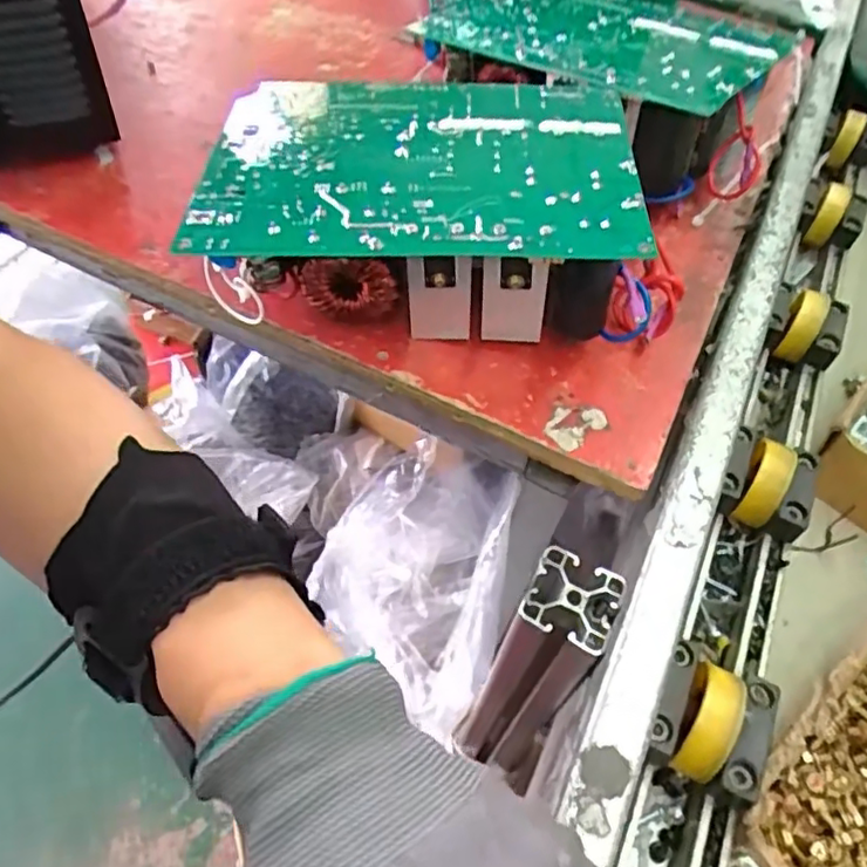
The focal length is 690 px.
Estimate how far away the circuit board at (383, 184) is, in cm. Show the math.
Opposite edges: (185, 208), (648, 211)
Actual span ≈ 27.0 cm
Span in pixels = √((648 − 185)² + (211 − 208)²) = 463 px
Distance = focal length × actual span ÷ span in pixels = 690 × 27.0 ÷ 463 = 40.2 cm
